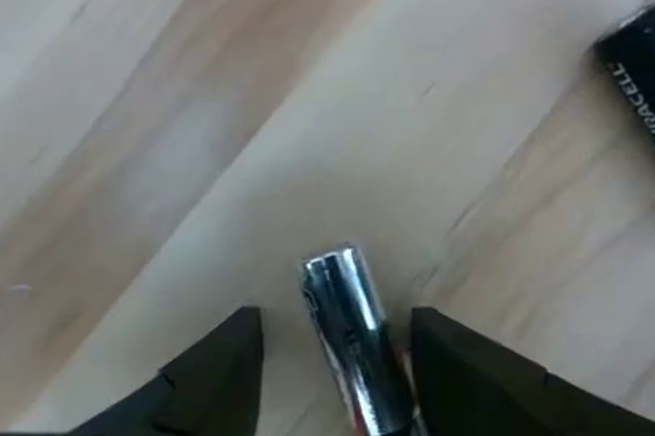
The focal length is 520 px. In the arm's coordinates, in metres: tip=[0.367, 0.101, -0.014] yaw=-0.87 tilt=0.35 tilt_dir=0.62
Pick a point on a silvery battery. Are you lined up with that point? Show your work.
Silvery battery: at (365, 369)
Spot straight below the gripper: (337, 333)
Gap right in the picture ≈ 0.002 m
Gap up in the picture ≈ -0.003 m
Picture right, in the arm's axes = (cos(yaw), sin(yaw)) = (cos(-0.87), sin(-0.87)) = (0.645, -0.764)
Picture up, in the arm's axes = (-sin(yaw), cos(yaw)) = (0.764, 0.645)
Move = gap right × picture right + gap up × picture up = 0.002 × (0.645, -0.764) + (-0.003) × (0.764, 0.645) = (-0.001, -0.003) m
Goal = tip + move = (0.367, 0.101) + (-0.001, -0.003) = (0.366, 0.098) m
Distance to move = √((-0.001)² + (-0.003)²) = 0.003 m
Lined up (within 0.02 m)? 0.003 < 0.02, so yes
